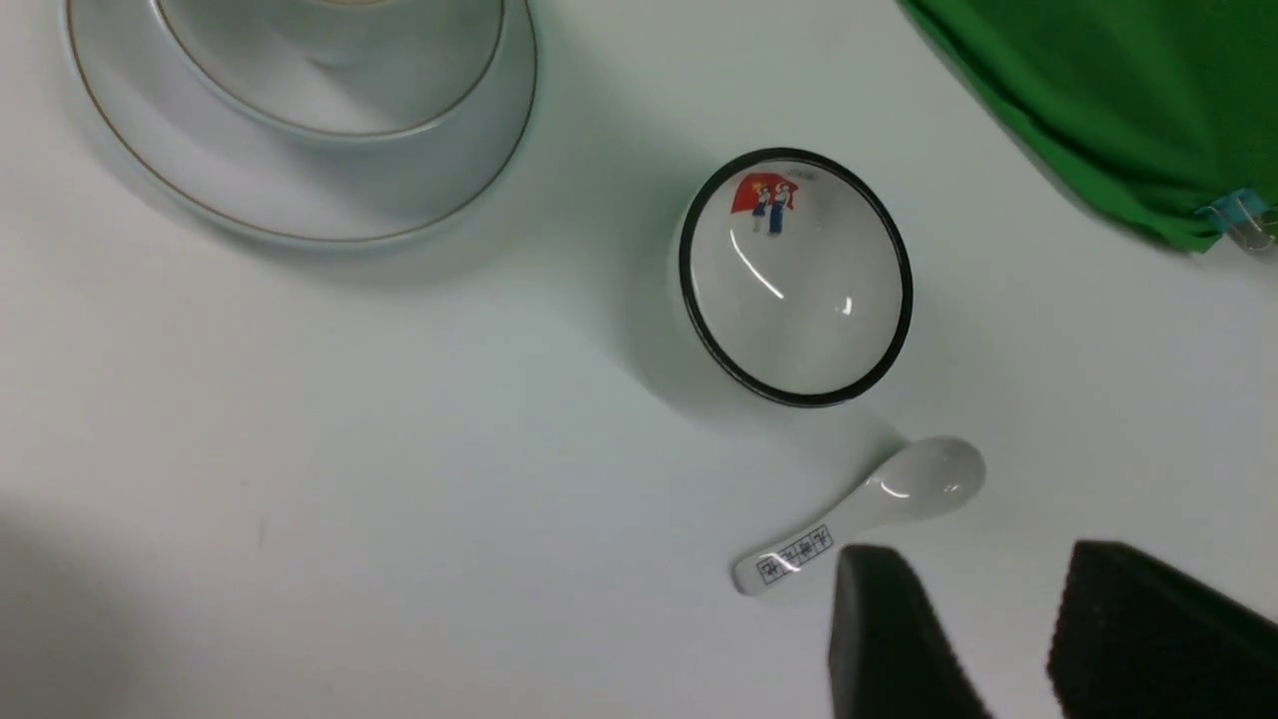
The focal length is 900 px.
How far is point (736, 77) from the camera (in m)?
0.47
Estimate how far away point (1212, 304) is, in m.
0.60
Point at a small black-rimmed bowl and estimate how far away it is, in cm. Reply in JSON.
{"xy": [792, 283], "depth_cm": 43.6}
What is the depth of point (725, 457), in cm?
43.7
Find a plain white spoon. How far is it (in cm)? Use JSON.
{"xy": [921, 485], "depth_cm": 46.4}
